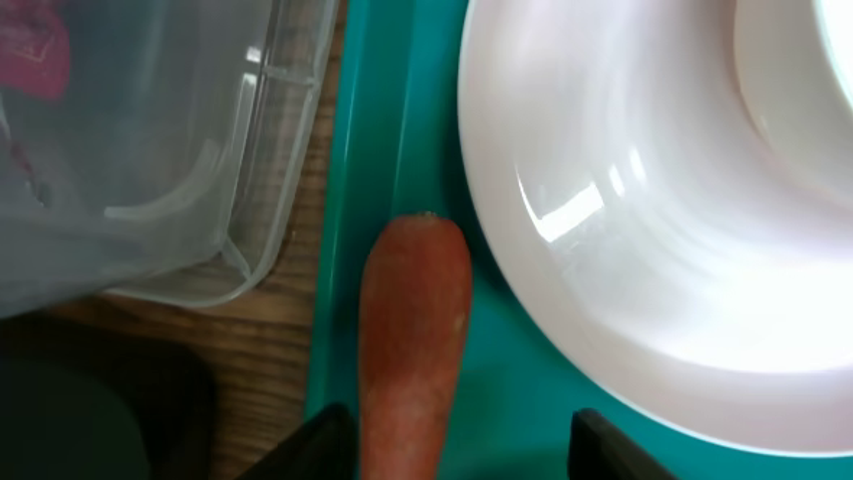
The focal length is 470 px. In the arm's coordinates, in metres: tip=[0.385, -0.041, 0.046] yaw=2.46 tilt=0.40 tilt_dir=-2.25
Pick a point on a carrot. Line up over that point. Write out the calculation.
Carrot: at (415, 291)
Going straight down, the gripper lands at: (460, 381)
Offset right in the image: about -0.012 m
Offset up in the image: about 0.025 m
Image right, in the arm's axes = (cos(yaw), sin(yaw)) = (cos(2.46), sin(2.46)) = (-0.777, 0.630)
Image up, in the arm's axes = (-sin(yaw), cos(yaw)) = (-0.630, -0.777)
Move = offset right * image right + offset up * image up = -0.012 * (-0.777, 0.630) + 0.025 * (-0.630, -0.777) = (-0.006, -0.027) m
New position = tip + move = (0.385, -0.041) + (-0.006, -0.027) = (0.379, -0.068) m
Length of the move = sqrt((-0.006)^2 + (-0.027)^2) = 0.028 m
Already lined up (within 0.02 m)? 0.028 >= 0.02, so no
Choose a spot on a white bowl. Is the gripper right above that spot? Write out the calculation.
White bowl: at (830, 52)
Going straight down, the gripper lands at: (460, 381)
Offset right in the image: about 0.103 m
Offset up in the image: about 0.091 m
Image right, in the arm's axes = (cos(yaw), sin(yaw)) = (cos(2.46), sin(2.46)) = (-0.777, 0.630)
Image up, in the arm's axes = (-sin(yaw), cos(yaw)) = (-0.630, -0.777)
Move = offset right * image right + offset up * image up = 0.103 * (-0.777, 0.630) + 0.091 * (-0.630, -0.777) = (-0.137, -0.006) m
New position = tip + move = (0.385, -0.041) + (-0.137, -0.006) = (0.248, -0.047) m
Length of the move = sqrt((-0.137)^2 + (-0.006)^2) = 0.137 m
Lined up (within 0.02 m)? 0.137 >= 0.02, so no
